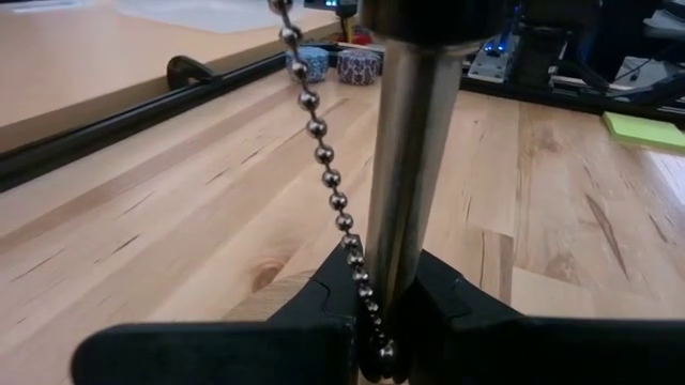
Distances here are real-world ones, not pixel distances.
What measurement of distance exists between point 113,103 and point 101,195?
0.167 meters

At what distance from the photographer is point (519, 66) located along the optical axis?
489mm

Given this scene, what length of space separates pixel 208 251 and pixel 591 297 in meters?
0.231

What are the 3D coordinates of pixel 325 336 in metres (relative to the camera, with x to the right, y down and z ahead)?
(-0.002, 0.015, 0.036)

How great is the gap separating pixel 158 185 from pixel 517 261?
25.9cm

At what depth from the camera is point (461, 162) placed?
1.047 feet

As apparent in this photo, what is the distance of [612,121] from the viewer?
1.312 feet

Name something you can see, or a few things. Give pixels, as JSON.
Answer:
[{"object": "bead chain", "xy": [329, 171]}]

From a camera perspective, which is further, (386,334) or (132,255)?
(132,255)

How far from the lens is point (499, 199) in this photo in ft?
0.909

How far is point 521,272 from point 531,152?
17.2cm

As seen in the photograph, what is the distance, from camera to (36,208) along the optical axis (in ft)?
0.758

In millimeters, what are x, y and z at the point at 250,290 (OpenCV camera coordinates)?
(-52, 53, 191)

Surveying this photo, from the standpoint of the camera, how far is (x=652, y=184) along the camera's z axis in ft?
1.007

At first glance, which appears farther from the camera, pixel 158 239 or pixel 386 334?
pixel 158 239

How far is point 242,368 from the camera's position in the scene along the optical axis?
0.114ft

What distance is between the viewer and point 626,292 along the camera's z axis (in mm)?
207

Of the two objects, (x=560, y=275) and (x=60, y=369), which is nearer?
(x=60, y=369)
